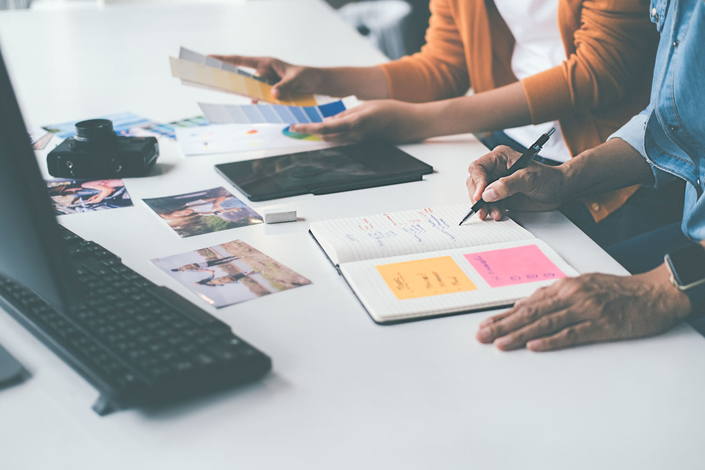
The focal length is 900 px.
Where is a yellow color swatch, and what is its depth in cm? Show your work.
Pixel: (234, 82)
Edges: (172, 66), (316, 105)
Span in the image = √((316 - 172)² + (105 - 66)²) = 149 px
Real span ≈ 19.5 cm
Depth = focal length · real span / span in the image = 900 · 19.5 / 149 = 117.8 cm
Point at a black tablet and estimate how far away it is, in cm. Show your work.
Pixel: (324, 170)
Edges: (226, 179), (431, 166)
Span in the image = √((431 - 226)² + (179 - 166)²) = 205 px
Real span ≈ 23.6 cm
Depth = focal length · real span / span in the image = 900 · 23.6 / 205 = 103.6 cm
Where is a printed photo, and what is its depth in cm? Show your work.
Pixel: (229, 273)
Edges: (152, 261), (309, 280)
Span in the image = √((309 - 152)² + (280 - 261)²) = 158 px
Real span ≈ 14.3 cm
Depth = focal length · real span / span in the image = 900 · 14.3 / 158 = 81.5 cm
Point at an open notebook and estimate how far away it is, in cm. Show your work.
Pixel: (435, 261)
Edges: (324, 251), (577, 274)
Span in the image = √((577 - 324)² + (274 - 251)²) = 254 px
Real span ≈ 23.0 cm
Depth = focal length · real span / span in the image = 900 · 23.0 / 254 = 81.5 cm
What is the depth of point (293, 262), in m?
0.83
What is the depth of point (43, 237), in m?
0.61
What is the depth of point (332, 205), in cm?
95.2
